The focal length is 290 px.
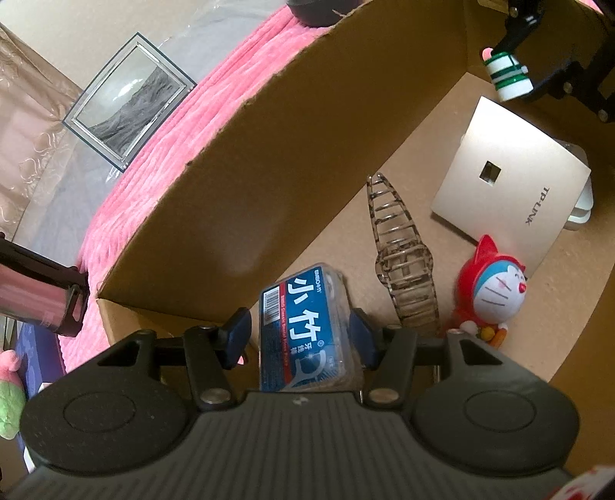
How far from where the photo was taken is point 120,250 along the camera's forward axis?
333mm

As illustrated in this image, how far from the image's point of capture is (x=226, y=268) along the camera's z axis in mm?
173

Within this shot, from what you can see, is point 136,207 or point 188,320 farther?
point 136,207

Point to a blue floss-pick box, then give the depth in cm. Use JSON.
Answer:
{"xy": [308, 331], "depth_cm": 15.8}

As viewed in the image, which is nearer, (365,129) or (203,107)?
(365,129)

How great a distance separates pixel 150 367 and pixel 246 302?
14.9 cm

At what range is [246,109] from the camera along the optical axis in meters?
0.114

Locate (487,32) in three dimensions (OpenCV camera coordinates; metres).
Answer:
(0.153, -0.173, 0.148)

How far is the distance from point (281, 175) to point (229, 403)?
0.399 feet

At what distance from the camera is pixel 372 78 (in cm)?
14.5

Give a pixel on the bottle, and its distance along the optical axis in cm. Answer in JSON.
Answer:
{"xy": [507, 75], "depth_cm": 13.0}

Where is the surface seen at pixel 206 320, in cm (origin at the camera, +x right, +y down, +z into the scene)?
(-6.8, 5.6, 19.6)

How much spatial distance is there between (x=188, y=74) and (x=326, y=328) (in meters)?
0.580

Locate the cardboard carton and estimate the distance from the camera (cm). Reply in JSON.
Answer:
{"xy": [308, 135], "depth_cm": 14.6}

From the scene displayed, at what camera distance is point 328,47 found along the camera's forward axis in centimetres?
11.4

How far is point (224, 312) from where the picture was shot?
20.6 centimetres

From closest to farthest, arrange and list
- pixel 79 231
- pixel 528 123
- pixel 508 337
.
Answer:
pixel 528 123 → pixel 508 337 → pixel 79 231

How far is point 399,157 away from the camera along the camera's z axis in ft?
0.712

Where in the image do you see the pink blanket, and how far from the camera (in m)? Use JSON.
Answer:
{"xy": [162, 162], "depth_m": 0.359}

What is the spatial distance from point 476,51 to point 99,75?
1.869ft

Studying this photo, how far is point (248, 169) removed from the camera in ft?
0.446
